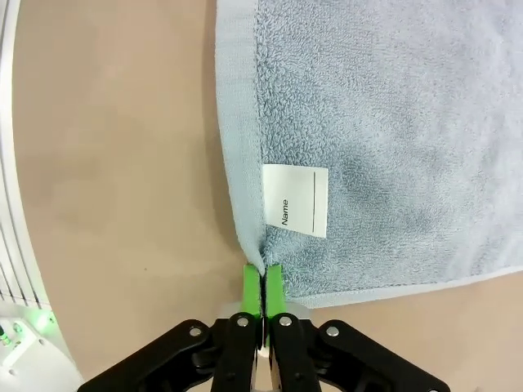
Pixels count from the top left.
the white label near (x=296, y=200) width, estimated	3.1 centimeters
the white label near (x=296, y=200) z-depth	14.2 centimeters
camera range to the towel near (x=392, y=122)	13.6 centimeters
